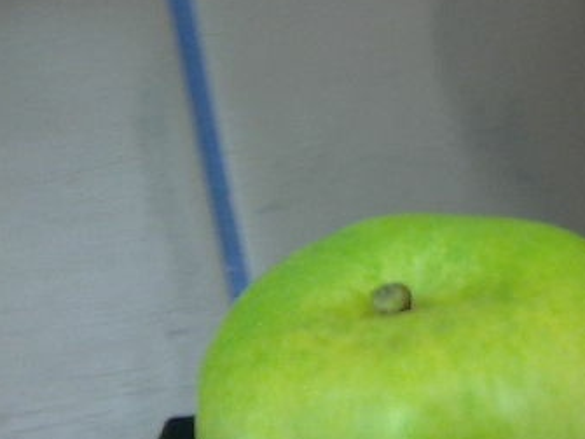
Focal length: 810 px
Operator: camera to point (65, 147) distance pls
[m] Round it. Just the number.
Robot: 0.35
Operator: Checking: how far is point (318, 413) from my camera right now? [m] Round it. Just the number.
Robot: 0.13
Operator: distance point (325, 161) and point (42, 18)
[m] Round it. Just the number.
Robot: 0.13
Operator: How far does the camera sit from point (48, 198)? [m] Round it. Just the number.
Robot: 0.36
